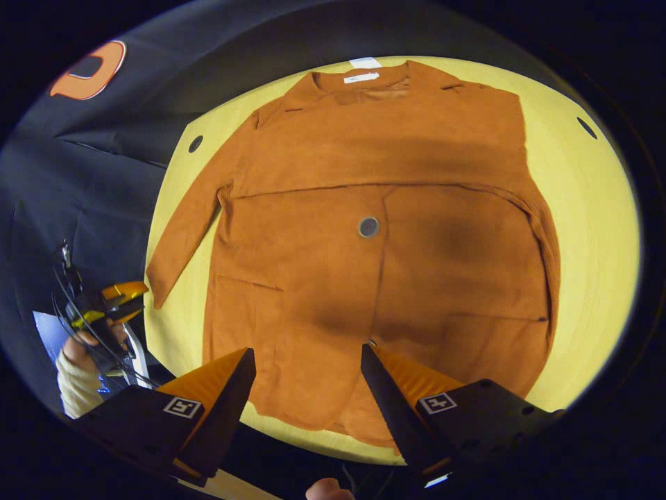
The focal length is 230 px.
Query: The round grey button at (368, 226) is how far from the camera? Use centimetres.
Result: About 21.5 centimetres.
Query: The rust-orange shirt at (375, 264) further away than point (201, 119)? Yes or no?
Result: no
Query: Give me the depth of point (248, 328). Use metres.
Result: It's roughly 0.262 metres from the lens.
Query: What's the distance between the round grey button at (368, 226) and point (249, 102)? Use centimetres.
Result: ~43.9 centimetres
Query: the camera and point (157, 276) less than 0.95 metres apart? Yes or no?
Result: yes
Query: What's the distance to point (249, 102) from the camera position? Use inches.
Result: I'd estimate 14.6 inches.
